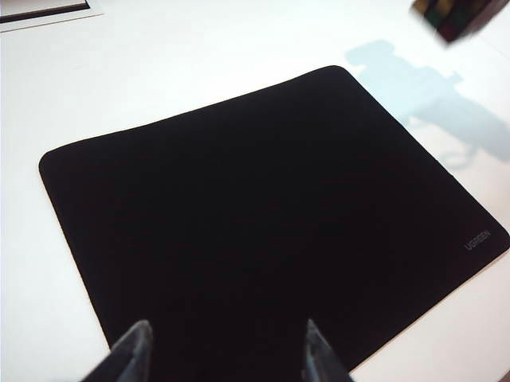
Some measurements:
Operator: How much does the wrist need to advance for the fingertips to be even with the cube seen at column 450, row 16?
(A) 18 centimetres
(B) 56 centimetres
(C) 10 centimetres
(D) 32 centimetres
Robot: D
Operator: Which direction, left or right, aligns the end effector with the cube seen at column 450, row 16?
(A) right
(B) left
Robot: A
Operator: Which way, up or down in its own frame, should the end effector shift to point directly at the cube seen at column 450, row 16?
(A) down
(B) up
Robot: B
